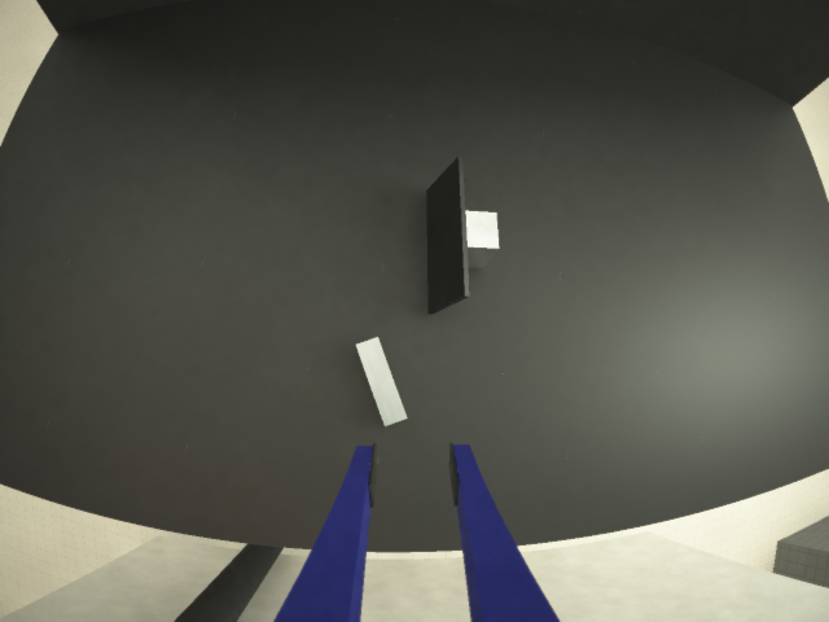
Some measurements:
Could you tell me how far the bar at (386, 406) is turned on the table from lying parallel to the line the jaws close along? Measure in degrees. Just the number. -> 71
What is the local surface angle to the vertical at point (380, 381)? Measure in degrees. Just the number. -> 90
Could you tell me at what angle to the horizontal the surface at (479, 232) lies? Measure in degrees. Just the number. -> 0
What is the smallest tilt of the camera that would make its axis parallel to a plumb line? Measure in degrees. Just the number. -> 14
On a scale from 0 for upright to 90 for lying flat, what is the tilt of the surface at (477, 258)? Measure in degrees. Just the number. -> 0
